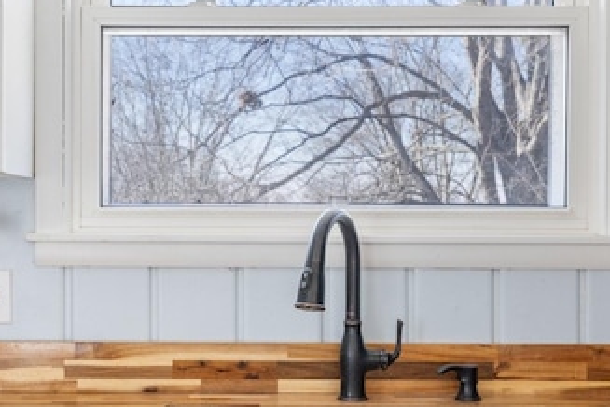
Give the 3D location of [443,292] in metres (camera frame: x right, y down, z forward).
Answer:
(0.28, 0.18, 2.14)

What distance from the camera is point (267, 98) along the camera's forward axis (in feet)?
7.24

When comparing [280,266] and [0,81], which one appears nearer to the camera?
[0,81]

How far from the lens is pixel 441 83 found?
2220 mm

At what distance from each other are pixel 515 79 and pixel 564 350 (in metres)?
0.56

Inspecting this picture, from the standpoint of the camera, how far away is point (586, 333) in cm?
215

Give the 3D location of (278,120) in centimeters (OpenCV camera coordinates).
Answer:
(-6, -17, 220)

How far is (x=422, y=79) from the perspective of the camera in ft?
7.27

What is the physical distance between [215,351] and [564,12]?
0.98 m

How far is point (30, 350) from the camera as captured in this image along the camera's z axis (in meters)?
2.08

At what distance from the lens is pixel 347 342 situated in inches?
78.9

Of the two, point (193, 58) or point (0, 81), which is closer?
point (0, 81)

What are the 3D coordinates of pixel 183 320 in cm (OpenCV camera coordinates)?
(-24, 23, 211)

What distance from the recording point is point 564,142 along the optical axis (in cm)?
222

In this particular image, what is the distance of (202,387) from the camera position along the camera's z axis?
209 cm

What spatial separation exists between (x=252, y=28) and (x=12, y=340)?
80 cm

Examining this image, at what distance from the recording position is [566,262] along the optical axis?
2126 mm

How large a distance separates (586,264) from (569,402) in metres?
0.27

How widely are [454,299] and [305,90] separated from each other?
1.72 ft

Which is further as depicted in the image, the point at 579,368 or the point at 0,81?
the point at 579,368

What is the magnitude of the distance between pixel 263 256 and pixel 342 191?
23cm
